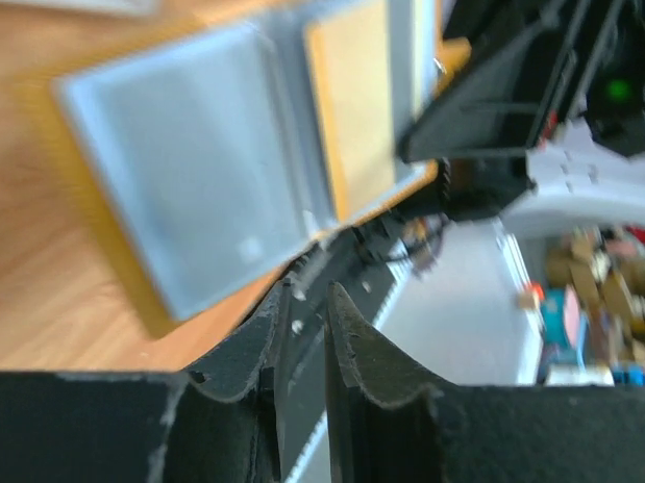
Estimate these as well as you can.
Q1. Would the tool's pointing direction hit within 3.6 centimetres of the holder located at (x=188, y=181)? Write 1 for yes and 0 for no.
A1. 0

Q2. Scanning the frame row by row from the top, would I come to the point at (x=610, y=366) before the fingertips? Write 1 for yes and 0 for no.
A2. 0.

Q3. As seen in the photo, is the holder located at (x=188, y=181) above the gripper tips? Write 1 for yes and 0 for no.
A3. 1.

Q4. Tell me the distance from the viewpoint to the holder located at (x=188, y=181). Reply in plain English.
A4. The camera is 15.0 centimetres from the holder located at (x=188, y=181).

